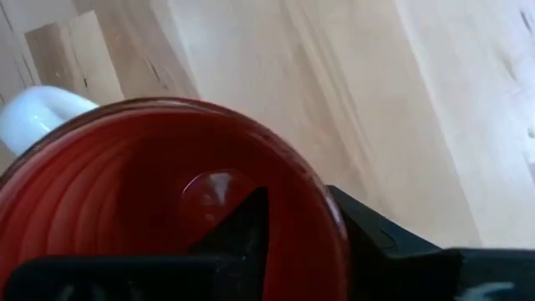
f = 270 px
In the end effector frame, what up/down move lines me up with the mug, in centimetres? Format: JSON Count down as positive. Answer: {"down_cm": -0.6}
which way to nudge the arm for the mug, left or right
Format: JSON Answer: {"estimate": "left"}
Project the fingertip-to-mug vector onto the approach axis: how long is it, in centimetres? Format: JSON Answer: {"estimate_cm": 1.0}
